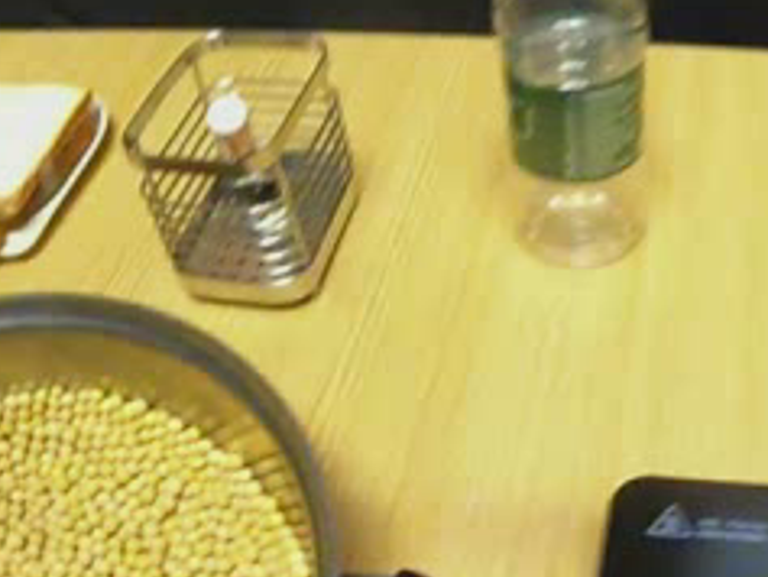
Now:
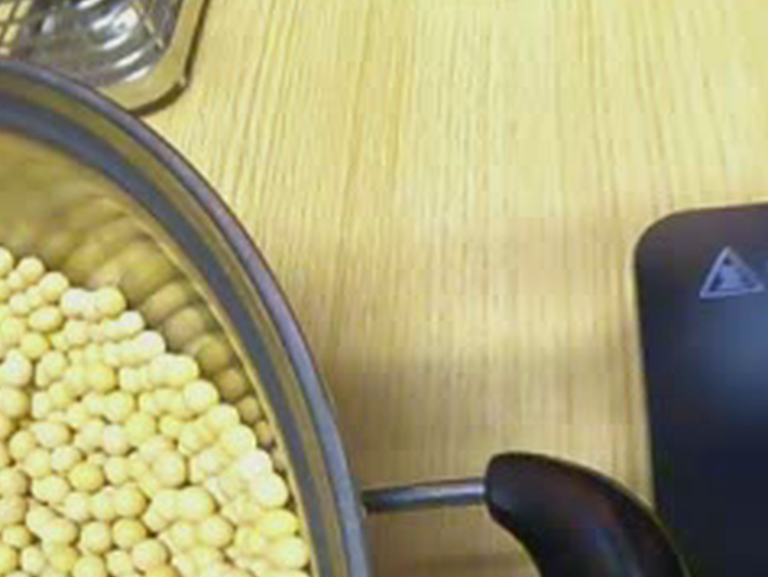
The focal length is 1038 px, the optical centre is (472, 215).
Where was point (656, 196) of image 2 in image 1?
[642, 458]
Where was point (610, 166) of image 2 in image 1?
[616, 429]
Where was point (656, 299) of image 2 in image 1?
[617, 531]
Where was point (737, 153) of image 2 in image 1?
[711, 436]
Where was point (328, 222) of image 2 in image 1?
[403, 427]
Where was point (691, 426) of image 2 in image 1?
out of view
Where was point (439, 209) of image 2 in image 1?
[483, 434]
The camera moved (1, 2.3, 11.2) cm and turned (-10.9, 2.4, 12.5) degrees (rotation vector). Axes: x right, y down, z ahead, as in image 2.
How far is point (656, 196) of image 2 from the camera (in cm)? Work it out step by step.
Match in image 1: (642, 458)
Lens distortion: too large to triangulate
Estimated depth ≈ 30.1 cm
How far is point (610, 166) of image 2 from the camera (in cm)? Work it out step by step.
Match in image 1: (616, 429)
Lens distortion: too large to triangulate
Estimated depth ≈ 31.1 cm
